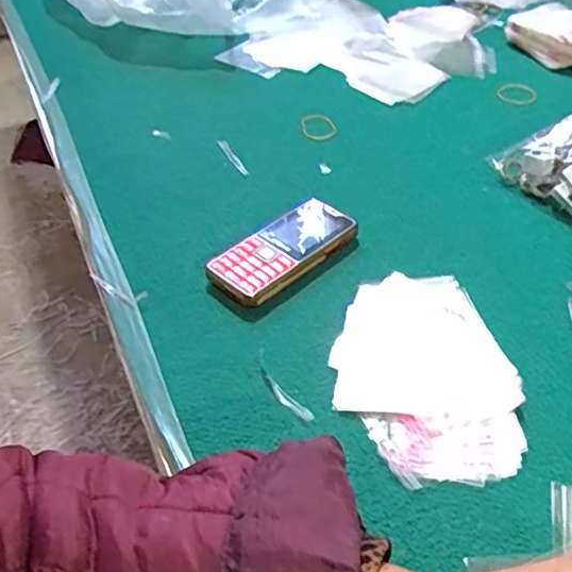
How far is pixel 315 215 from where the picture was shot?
1.704ft

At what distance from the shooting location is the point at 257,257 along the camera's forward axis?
48.1 cm

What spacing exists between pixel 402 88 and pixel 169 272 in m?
0.38

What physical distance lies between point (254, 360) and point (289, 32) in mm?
578

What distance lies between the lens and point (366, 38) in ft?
2.69

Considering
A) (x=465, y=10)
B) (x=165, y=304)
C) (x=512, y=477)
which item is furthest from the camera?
(x=465, y=10)

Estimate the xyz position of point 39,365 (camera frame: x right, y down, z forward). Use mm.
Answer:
(-448, 147, 1139)

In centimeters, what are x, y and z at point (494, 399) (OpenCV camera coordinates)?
(13.7, 7.4, 38.4)

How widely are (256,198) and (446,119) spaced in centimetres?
23.7

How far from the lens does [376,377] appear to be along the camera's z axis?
15.82 inches

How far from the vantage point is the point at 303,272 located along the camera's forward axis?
48.3cm

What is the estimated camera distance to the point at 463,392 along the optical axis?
0.39 m

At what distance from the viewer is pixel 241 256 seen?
0.48 meters

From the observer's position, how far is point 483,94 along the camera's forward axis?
2.276ft

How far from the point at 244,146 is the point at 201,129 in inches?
2.25

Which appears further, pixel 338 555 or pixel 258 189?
pixel 258 189

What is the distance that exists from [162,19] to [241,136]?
234mm

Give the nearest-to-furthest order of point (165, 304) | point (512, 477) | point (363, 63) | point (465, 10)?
point (512, 477) < point (165, 304) < point (363, 63) < point (465, 10)

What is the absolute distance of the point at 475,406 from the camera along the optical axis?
38.2 centimetres

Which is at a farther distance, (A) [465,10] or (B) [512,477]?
(A) [465,10]

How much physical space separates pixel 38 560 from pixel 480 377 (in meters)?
0.28

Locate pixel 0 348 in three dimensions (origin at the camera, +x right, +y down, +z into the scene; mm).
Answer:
(-527, 118, 1161)

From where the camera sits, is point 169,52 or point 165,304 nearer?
point 165,304
